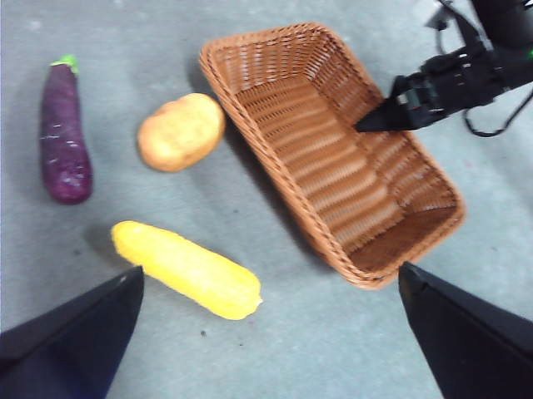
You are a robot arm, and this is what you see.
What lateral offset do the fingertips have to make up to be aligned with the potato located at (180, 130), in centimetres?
Left by 8.5 cm
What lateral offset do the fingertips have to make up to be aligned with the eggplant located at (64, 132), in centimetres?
Left by 17.8 cm
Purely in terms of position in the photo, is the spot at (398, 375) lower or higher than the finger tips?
Lower
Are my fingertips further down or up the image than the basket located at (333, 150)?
Down
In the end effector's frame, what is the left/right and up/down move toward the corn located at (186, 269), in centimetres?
Left by 7.0 cm, down by 8.8 cm
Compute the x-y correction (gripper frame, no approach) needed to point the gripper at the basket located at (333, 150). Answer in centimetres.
Right by 7.6 cm, down by 3.5 cm
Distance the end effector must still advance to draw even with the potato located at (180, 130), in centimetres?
23.3 cm
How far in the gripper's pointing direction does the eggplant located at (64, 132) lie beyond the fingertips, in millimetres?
209 mm
